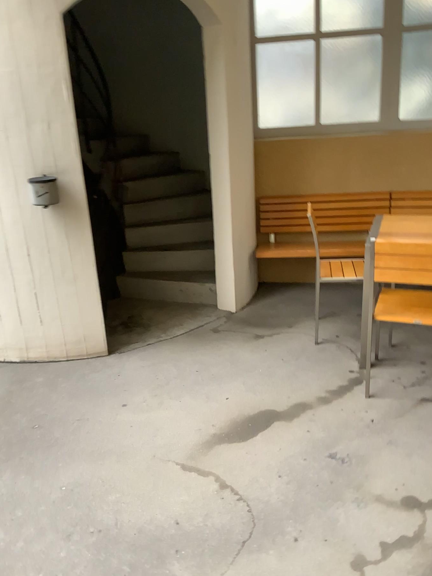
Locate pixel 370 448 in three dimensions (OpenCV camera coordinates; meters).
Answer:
(0.67, 0.70, 2.22)

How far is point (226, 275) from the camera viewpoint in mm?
3861

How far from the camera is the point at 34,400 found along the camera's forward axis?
9.13 feet

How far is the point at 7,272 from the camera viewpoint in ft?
10.1

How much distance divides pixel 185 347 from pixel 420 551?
1.92m

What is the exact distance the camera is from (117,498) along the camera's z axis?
2.01m

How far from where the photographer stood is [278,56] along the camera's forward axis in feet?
13.6

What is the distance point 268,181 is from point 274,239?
49 centimetres

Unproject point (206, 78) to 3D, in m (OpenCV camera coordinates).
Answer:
(-0.06, -1.42, 3.44)

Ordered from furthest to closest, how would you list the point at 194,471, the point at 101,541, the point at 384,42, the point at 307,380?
1. the point at 384,42
2. the point at 307,380
3. the point at 194,471
4. the point at 101,541

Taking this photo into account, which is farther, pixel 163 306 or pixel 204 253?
pixel 204 253

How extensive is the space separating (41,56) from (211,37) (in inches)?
46.1

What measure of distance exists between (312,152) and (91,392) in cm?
265

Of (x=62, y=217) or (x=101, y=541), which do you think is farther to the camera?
(x=62, y=217)

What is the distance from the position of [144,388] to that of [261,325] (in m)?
1.08

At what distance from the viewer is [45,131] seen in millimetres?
2832

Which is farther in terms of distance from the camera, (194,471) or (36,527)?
(194,471)

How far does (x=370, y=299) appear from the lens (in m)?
2.76

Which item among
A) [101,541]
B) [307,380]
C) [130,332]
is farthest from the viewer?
[130,332]

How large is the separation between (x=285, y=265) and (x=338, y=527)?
9.55ft

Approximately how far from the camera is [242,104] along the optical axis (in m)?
4.01

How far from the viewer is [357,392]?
267cm

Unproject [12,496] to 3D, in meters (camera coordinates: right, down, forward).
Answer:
(-0.83, 0.84, 2.07)
